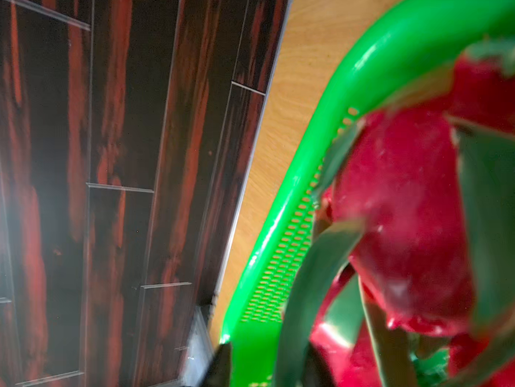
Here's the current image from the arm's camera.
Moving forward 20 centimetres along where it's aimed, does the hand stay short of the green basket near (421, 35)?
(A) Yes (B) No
B
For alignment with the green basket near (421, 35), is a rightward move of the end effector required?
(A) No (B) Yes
B
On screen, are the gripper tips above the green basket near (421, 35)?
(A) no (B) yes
A
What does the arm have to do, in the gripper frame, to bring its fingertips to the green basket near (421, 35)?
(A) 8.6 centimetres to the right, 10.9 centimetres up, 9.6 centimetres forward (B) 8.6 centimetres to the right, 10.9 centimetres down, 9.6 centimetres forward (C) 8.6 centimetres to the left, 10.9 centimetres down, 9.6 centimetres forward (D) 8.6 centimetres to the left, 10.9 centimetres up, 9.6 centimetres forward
A
